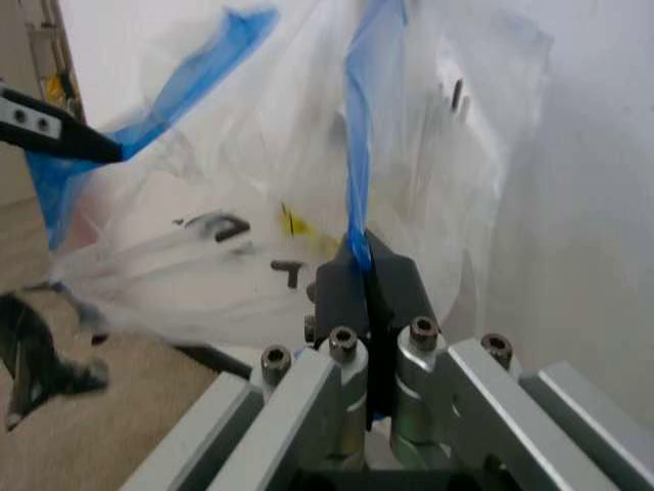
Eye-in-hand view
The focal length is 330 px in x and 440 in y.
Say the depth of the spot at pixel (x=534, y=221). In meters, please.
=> 0.387 m
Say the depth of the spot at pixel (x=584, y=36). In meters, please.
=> 0.326 m
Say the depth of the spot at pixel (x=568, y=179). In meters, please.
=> 0.363 m
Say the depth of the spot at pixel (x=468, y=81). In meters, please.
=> 0.350 m
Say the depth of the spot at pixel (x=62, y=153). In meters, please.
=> 0.204 m
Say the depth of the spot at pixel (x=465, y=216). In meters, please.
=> 0.382 m
